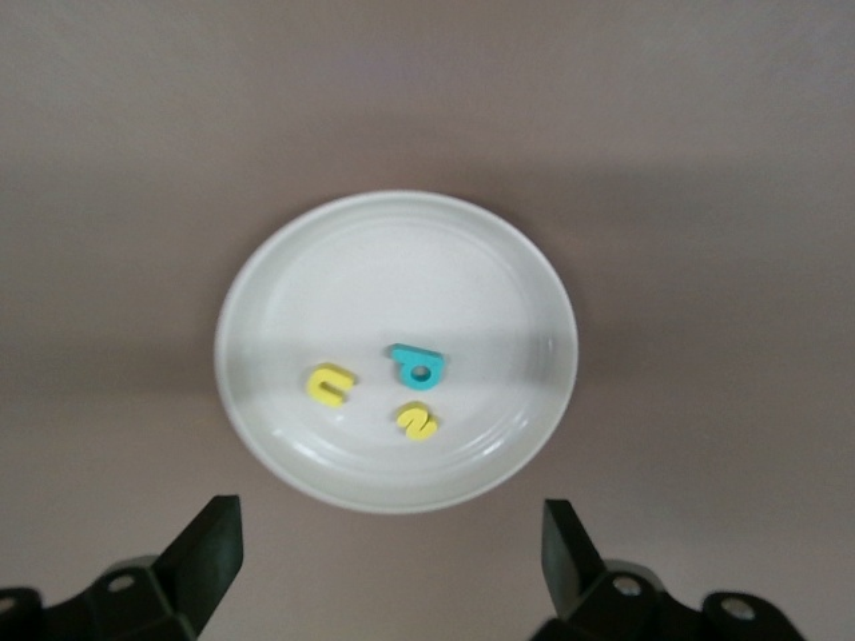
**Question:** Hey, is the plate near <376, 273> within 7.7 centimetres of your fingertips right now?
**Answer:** No.

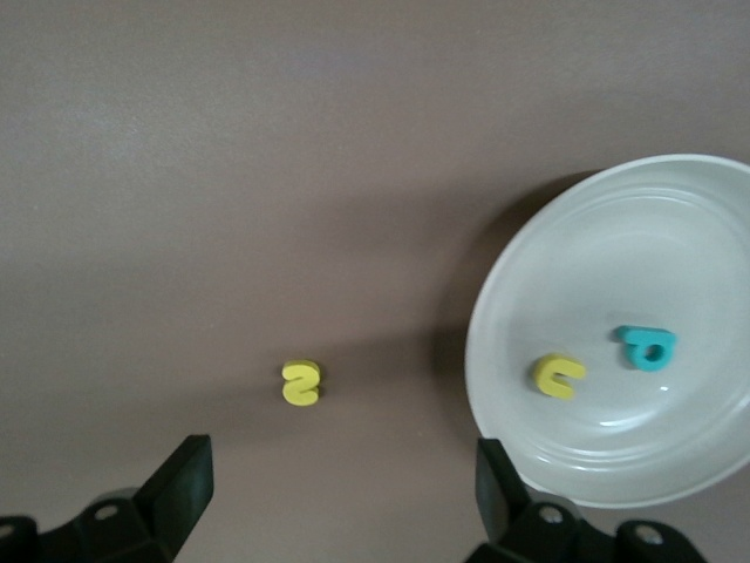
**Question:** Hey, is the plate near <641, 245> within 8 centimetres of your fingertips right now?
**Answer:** No.

